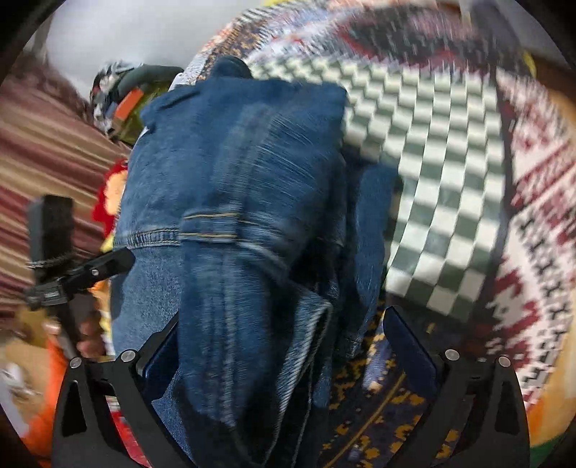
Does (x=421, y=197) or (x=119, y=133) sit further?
(x=119, y=133)

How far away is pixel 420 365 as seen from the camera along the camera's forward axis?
0.064 meters

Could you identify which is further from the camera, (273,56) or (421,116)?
(273,56)

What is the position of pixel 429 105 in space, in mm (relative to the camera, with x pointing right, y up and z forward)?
(108, 107, 123)

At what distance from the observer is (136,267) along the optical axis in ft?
0.442

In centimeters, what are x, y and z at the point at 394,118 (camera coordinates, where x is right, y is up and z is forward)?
(7.8, 9.4, 13.5)

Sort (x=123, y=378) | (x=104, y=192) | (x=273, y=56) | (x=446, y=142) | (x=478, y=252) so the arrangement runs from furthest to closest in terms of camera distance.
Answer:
(x=104, y=192), (x=273, y=56), (x=446, y=142), (x=478, y=252), (x=123, y=378)

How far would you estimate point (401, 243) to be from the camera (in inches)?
4.75

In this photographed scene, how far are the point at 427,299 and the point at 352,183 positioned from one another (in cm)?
7.9

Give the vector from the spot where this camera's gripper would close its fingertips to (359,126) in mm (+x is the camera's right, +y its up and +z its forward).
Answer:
(51, 125, 17)

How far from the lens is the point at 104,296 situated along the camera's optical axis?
36.9 cm

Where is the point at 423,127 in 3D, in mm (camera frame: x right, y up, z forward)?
(95, 82, 122)

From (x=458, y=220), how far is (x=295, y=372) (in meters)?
0.118

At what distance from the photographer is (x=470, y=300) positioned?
0.090m

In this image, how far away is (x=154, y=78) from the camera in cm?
100.3

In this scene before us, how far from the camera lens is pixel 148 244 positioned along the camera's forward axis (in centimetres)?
12.8

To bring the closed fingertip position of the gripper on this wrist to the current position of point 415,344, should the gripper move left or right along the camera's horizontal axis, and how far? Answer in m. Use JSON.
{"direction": "right", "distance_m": 0.048}

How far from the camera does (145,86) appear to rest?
3.290 feet

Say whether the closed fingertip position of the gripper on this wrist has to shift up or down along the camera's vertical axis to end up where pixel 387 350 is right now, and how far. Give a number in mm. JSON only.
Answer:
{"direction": "down", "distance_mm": 28}

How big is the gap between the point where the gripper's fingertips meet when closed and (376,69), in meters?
0.216

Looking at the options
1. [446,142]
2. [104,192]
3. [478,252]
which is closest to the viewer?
[478,252]

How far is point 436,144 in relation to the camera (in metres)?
0.115

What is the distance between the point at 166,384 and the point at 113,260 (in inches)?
4.91

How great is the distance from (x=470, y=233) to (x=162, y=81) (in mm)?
1859

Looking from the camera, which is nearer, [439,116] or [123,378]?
[123,378]

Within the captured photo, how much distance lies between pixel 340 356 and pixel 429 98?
199mm
